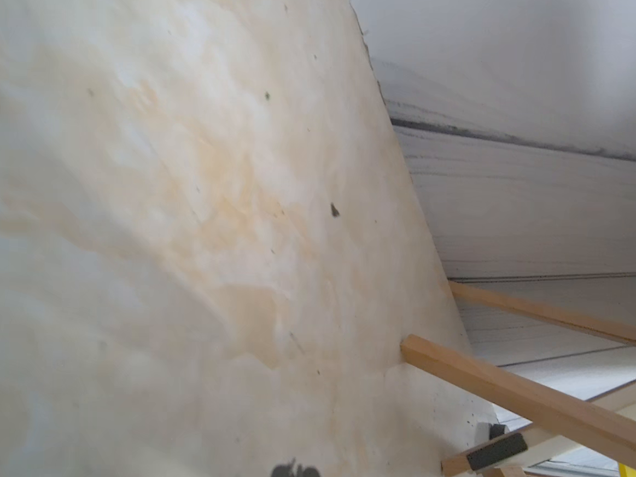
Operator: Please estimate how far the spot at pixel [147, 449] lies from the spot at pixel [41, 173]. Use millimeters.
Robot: roughly 70 mm
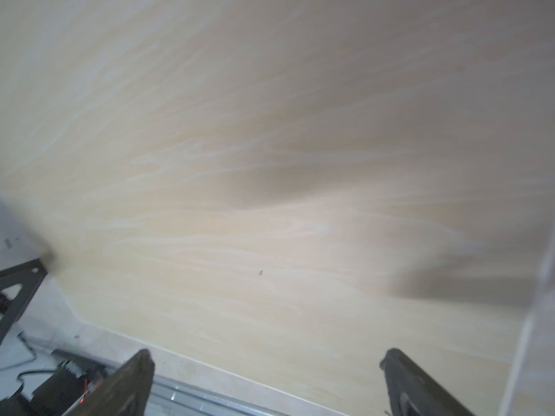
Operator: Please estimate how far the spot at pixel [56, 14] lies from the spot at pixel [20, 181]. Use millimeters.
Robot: roughly 186 mm
